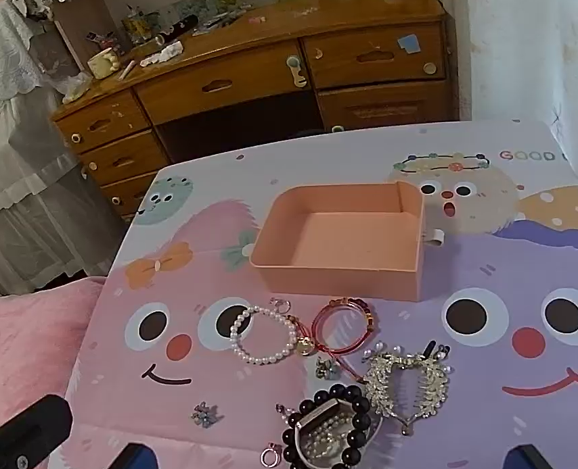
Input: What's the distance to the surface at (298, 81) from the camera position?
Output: 1.036 m
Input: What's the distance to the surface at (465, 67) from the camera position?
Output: 0.696 m
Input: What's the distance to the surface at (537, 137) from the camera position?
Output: 0.535 m
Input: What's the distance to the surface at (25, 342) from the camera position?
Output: 0.743 m
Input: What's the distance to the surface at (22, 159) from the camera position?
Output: 1.203 m
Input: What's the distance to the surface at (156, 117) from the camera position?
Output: 1.168 m
